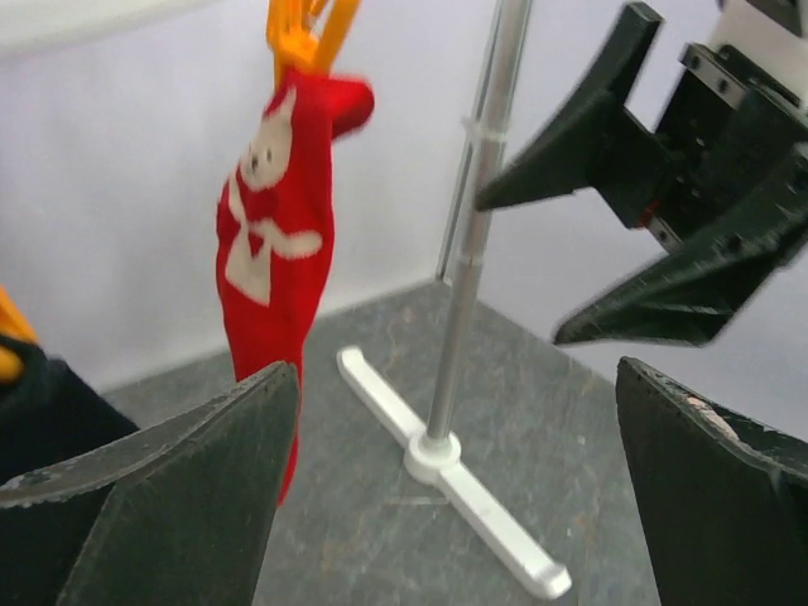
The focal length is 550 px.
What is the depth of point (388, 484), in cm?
55.4
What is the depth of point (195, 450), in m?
0.09
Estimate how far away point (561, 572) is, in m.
0.48
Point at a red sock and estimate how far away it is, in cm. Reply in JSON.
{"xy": [274, 208], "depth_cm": 20.3}
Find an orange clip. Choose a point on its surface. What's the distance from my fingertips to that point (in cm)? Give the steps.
Where the fingertips would meet: at (455, 373), depth ~ 14.9 cm
Orange clip: at (303, 51), depth ~ 19.8 cm
Forward = object depth - fingertip depth = 19.8 - 14.9 = 4.9 cm
Right of the fingertips ~ -5.6 cm
Down from the fingertips ~ -11.1 cm
Total distance = sqrt(forward**2 + right**2 + down**2) = sqrt(4.9**2 + (-5.6)**2 + (-11.1)**2) = 13.4 cm
